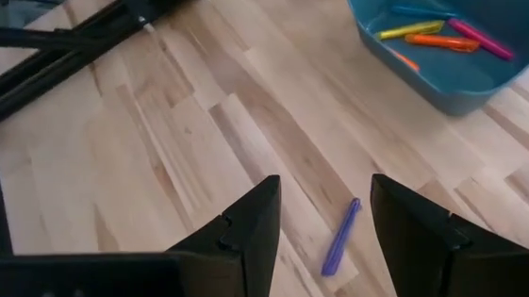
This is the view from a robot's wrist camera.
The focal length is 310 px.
the teal bin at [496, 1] offset from the gripper tips along pointing direction (cm) = 28.9
side shift to align with the teal bin (cm; use signs: + is right) = 21.7
wrist-cam fingertip alignment to the purple marker (cm; positive means right and up) = 2.8, -17.1
